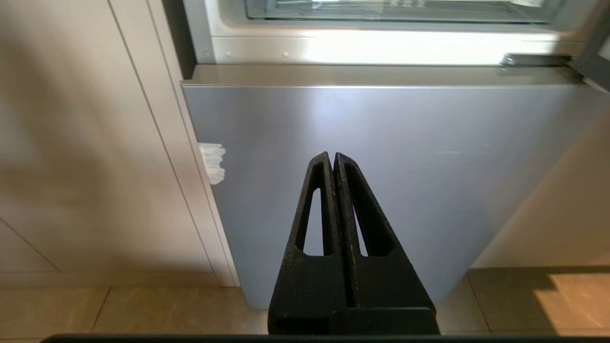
please estimate depth for the point at 482,280
Measure in inches.
40.1
Tell me how far into the scene the point at 15,29 sits, measured from the camera. Measure in inches.
16.6
Report the depth value at the point at 385,67. Measure in inches.
17.6
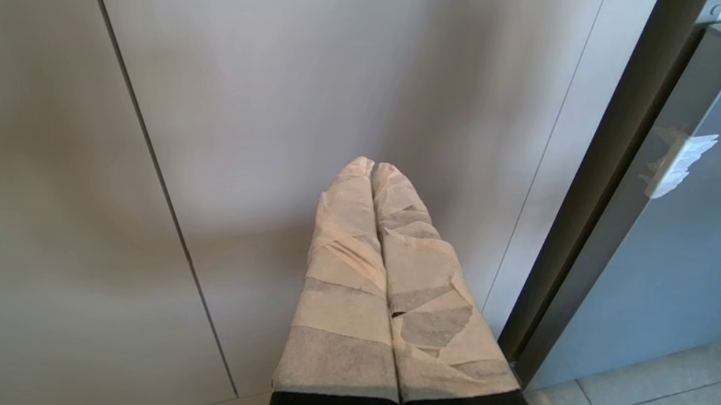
please estimate depth for the point at 621,332
Measure in inches.
35.7
Tell me how far into the scene the point at 479,228 sits, measured from the camera. Measure in inches.
27.4
Report the depth value at the point at 274,258. Measure in inches.
24.0
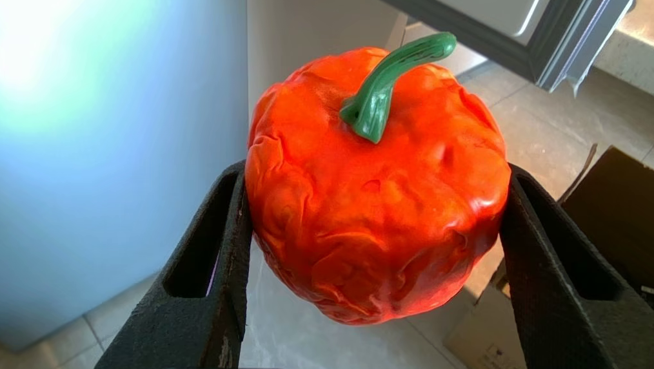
please estimate depth for the point at 238,35
Measure in inches.
30.9
Tell me how far into the scene the point at 582,11 sits, measured from the camera. Measure in inches.
12.6
Report the depth value at the point at 57,200. Measure in inches.
28.9
